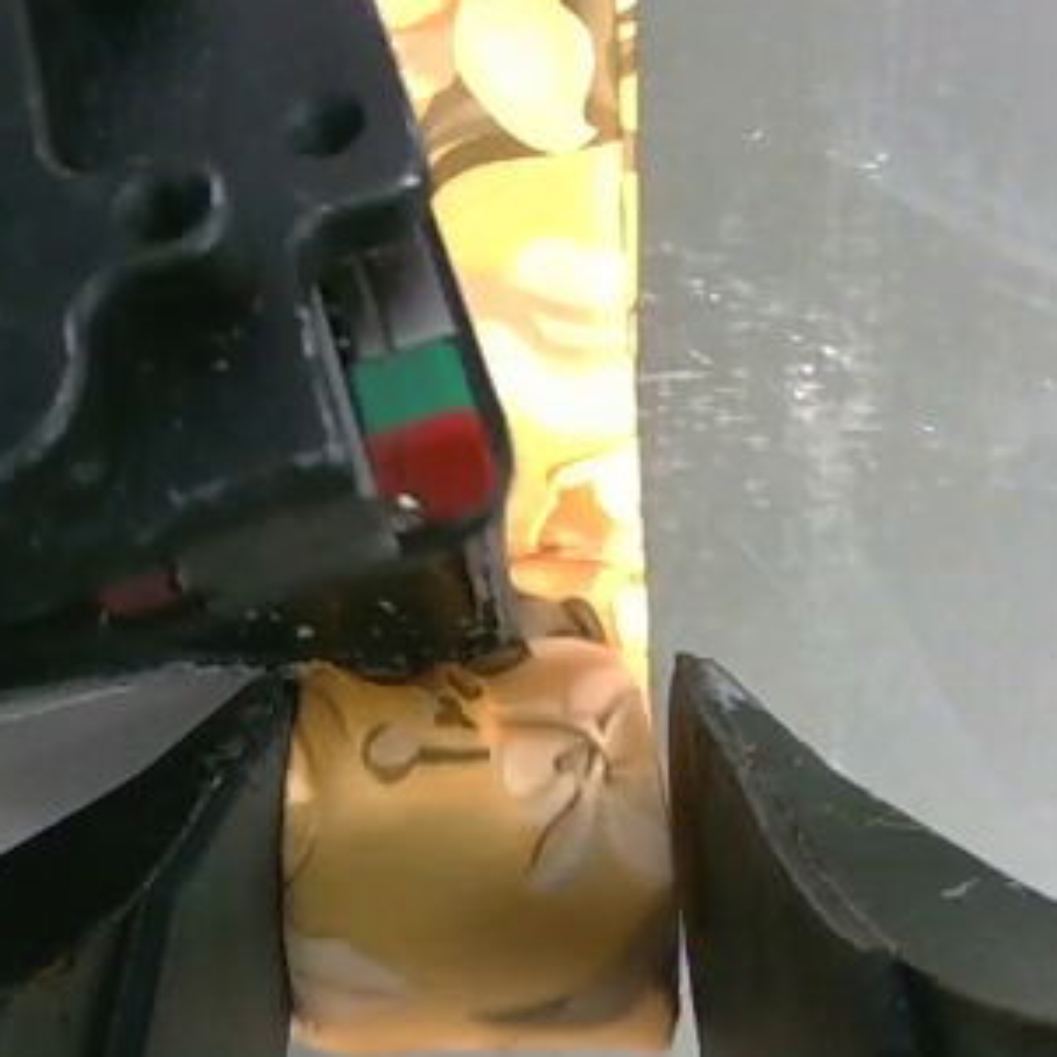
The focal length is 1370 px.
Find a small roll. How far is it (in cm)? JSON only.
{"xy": [474, 813], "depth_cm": 13.1}
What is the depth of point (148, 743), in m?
0.16
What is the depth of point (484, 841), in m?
0.13
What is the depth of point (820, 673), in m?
0.16
